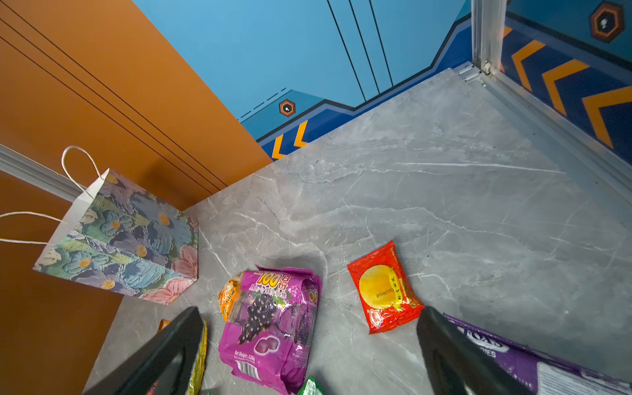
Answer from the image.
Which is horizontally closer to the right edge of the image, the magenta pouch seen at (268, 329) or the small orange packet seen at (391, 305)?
the small orange packet
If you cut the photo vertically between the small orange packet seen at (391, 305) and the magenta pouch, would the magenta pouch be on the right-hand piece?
no
